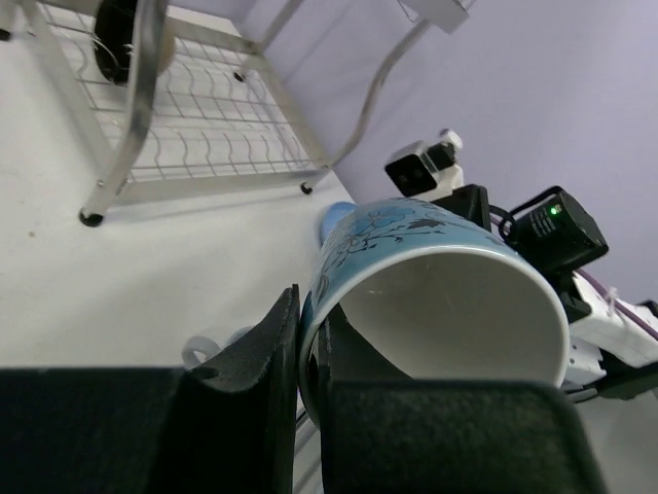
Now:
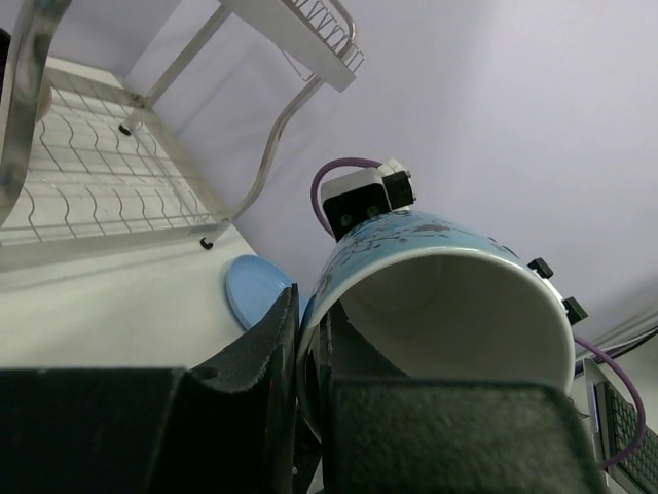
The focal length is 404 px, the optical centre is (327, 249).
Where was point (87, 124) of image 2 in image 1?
[205, 71]
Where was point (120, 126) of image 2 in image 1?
[234, 73]
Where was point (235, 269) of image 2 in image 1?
[331, 214]
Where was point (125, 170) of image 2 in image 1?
[236, 116]
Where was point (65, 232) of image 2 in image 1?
[183, 172]
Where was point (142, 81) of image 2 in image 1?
[256, 27]
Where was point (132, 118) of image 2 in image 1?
[245, 65]
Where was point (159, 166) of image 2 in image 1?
[267, 112]
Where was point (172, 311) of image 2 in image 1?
[270, 249]
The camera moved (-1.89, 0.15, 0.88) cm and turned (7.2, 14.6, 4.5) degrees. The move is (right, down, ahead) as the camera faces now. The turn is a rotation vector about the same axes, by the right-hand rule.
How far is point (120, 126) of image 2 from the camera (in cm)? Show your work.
Match in image 1: (234, 73)
Lens distortion: small
With the camera's turn undone = (234, 73) rotated by (-7.2, -14.6, -4.5) degrees = (111, 129)
Parallax in x = 111 - 120 = -9 px, too small to triangulate
Estimated depth: about 72.0 cm
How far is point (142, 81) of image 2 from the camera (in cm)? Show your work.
Match in image 1: (256, 27)
Lens distortion: small
With the camera's turn undone = (256, 27) rotated by (-7.2, -14.6, -4.5) degrees = (134, 84)
Parallax in x = 134 - 142 = -8 px, too small to triangulate
Estimated depth: about 84.3 cm
